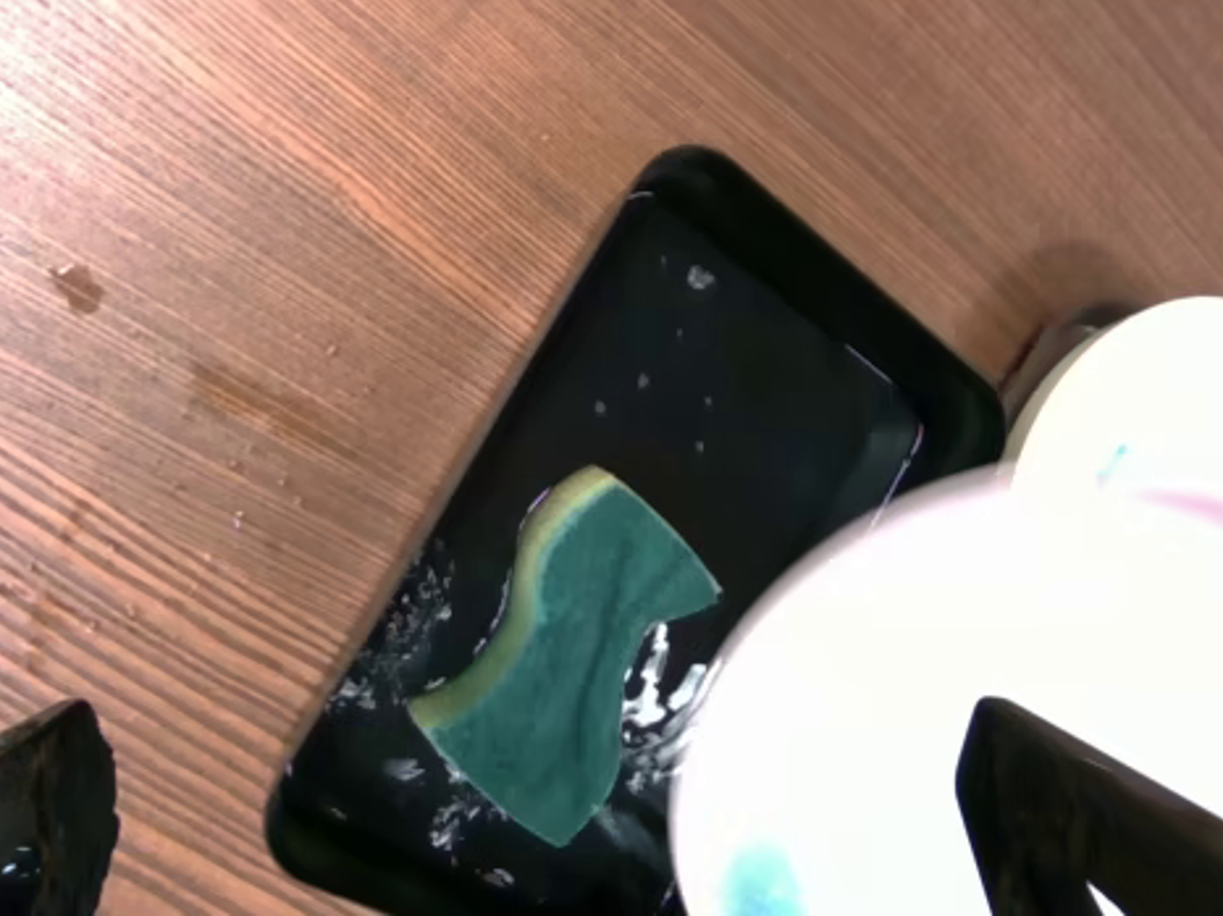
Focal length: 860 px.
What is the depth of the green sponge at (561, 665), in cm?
32.2
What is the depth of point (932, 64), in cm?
35.4
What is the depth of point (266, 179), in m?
0.276
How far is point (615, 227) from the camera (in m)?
0.315
